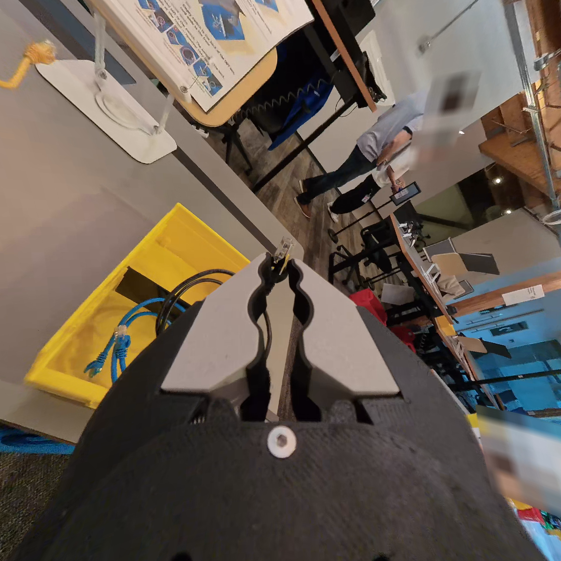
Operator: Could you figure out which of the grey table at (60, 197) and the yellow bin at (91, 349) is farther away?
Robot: the grey table
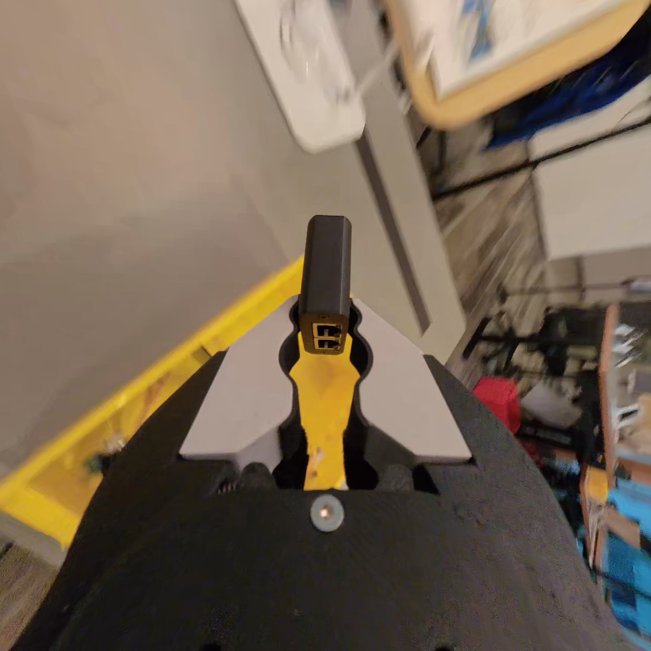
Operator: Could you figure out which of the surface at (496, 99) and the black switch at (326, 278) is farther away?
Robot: the surface at (496, 99)
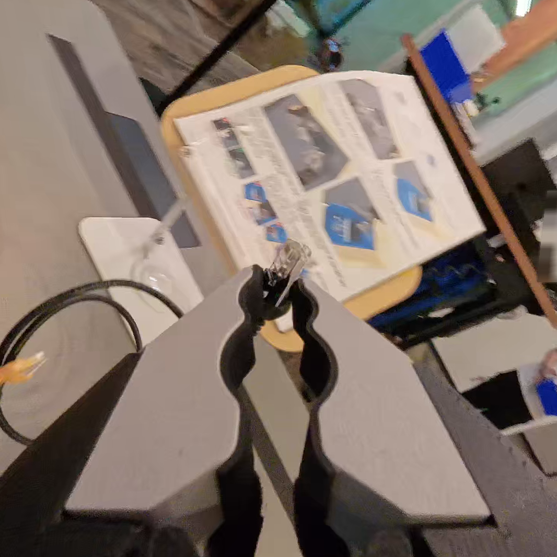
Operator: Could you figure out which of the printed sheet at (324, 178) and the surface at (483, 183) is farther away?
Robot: the surface at (483, 183)
